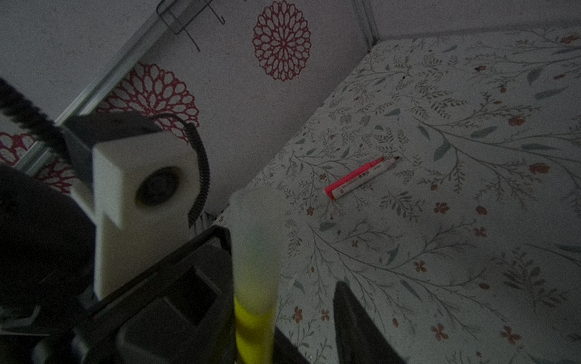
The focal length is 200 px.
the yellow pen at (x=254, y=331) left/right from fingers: 0.011 metres to the left
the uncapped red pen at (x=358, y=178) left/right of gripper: right
